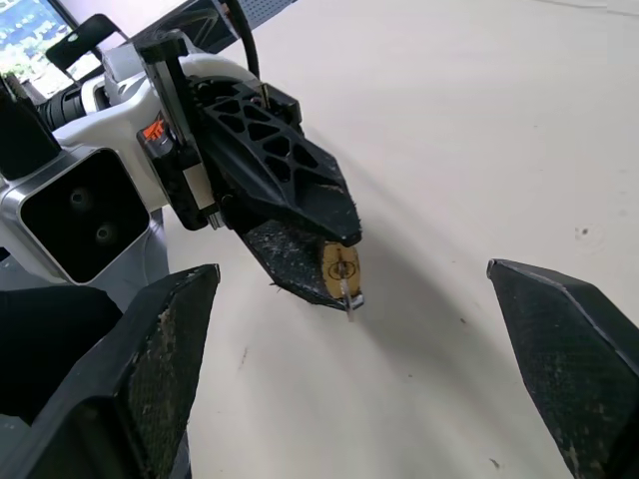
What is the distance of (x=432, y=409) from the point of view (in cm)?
16.9

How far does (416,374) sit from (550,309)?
0.385 ft

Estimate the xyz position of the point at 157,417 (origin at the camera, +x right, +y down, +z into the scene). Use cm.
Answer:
(-2.7, 3.0, 6.6)

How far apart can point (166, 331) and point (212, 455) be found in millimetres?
162

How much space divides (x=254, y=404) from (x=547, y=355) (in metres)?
0.17

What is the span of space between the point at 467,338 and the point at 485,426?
0.04 metres

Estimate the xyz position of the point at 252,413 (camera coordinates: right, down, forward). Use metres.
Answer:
(-0.033, 0.091, 0.205)

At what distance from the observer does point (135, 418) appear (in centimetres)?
6.0

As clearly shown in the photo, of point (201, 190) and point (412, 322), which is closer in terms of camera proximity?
point (201, 190)

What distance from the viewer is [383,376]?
0.19m

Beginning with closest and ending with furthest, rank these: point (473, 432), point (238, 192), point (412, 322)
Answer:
point (238, 192), point (473, 432), point (412, 322)

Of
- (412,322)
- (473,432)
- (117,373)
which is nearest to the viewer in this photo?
(117,373)

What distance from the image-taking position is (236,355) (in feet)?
0.77

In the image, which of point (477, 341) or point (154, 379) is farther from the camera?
point (477, 341)

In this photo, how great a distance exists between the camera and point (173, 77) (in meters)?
0.11

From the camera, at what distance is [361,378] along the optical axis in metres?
0.19

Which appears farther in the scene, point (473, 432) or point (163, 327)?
point (473, 432)

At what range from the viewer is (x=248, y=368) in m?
0.22

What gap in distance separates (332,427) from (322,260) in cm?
10.6

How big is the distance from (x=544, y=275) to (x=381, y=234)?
0.538 ft

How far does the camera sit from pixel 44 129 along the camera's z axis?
0.12m

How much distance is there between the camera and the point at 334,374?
0.20 m

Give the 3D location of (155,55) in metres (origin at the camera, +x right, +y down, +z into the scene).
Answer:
(-0.044, -0.051, 0.107)
